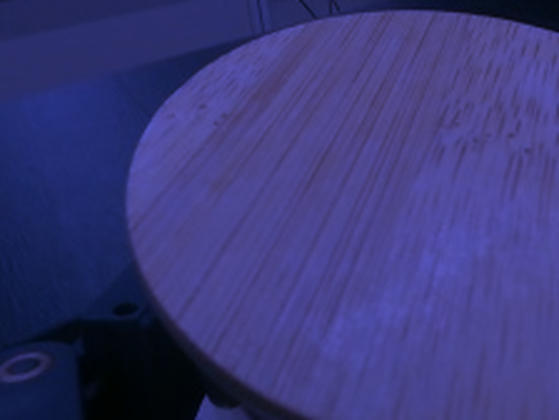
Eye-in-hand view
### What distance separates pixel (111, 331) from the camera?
8.6 cm

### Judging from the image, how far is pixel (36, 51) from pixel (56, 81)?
8.9 cm

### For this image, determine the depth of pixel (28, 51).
149.4 cm

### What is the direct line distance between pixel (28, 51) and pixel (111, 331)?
159.3 cm

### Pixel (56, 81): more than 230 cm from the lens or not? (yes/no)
no

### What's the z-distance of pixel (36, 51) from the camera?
150.0 cm

